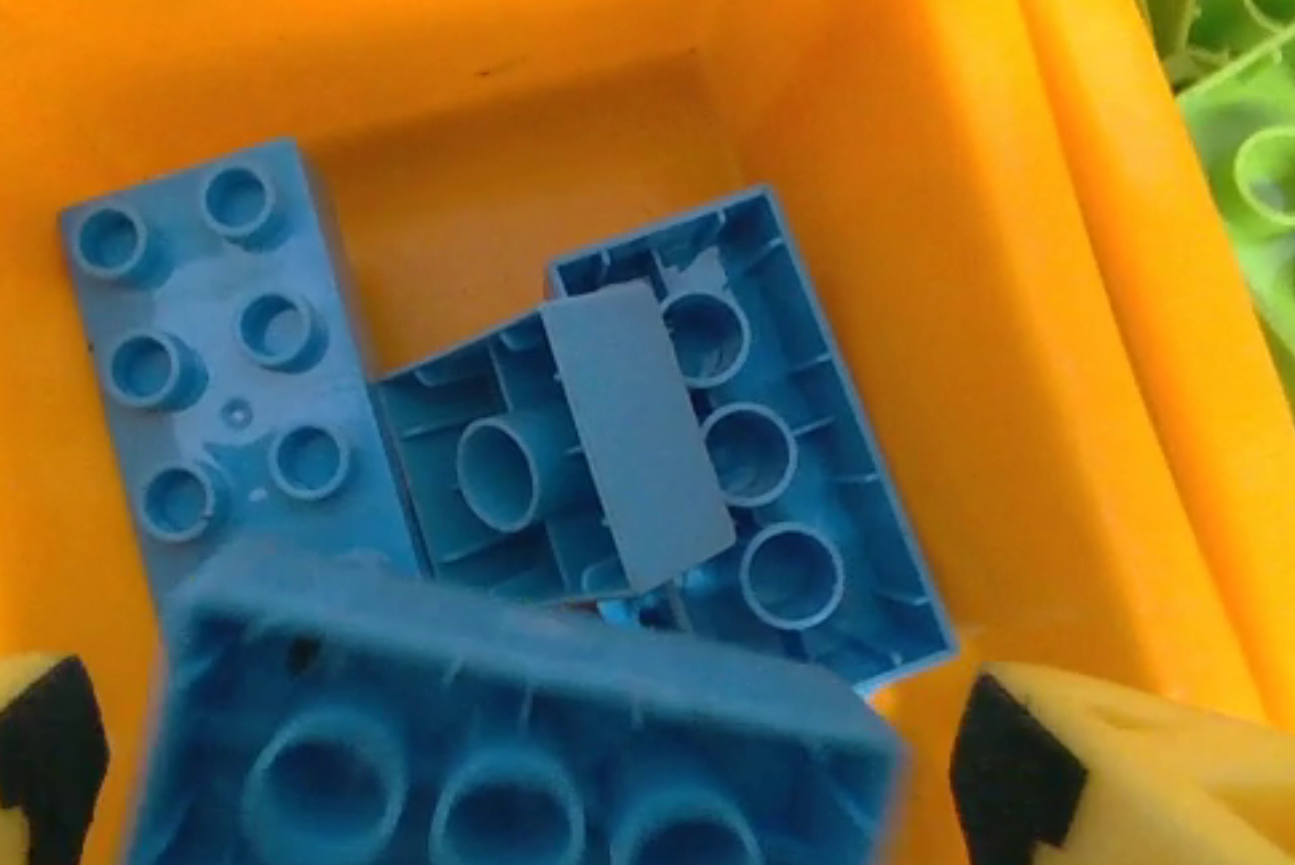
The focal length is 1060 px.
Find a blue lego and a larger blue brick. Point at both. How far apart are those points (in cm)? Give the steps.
Blue lego: pixel (790, 579), depth ≈ 12.5 cm
Larger blue brick: pixel (207, 271), depth ≈ 13.3 cm
Difference across the image ≈ 8.1 cm
Depth difference = 13.3 - 12.5 = 0.8 cm
Distance = sqrt(difference across the image^2 + depth difference^2) = sqrt(8.1^2 + 0.8^2) = 8.1 cm
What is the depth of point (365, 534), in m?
0.128
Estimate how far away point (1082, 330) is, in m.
0.104
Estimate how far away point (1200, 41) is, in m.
0.160
